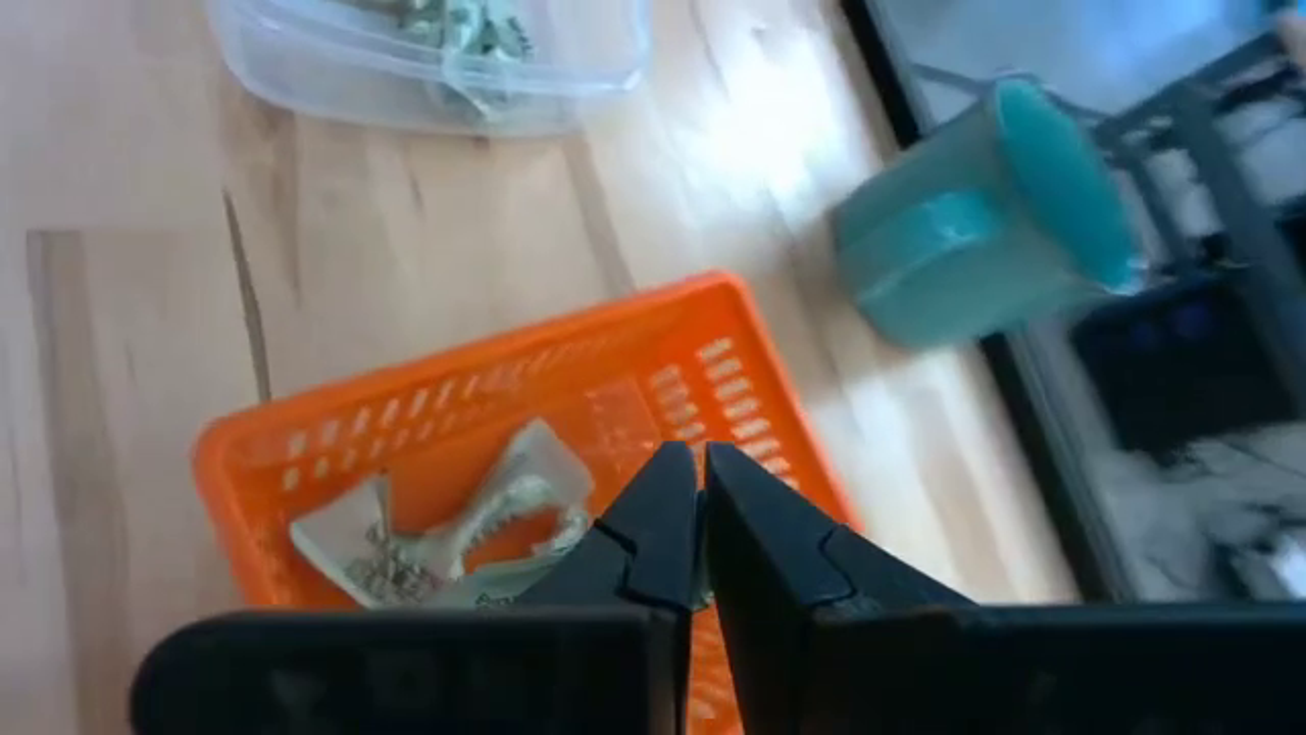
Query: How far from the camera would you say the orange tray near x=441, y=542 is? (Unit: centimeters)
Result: About 18 cm
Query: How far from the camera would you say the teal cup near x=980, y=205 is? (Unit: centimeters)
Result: About 26 cm
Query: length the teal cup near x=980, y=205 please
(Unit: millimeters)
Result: About 140 mm
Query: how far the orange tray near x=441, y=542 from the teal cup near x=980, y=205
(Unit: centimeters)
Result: About 23 cm
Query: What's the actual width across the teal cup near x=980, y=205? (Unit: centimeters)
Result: About 9 cm
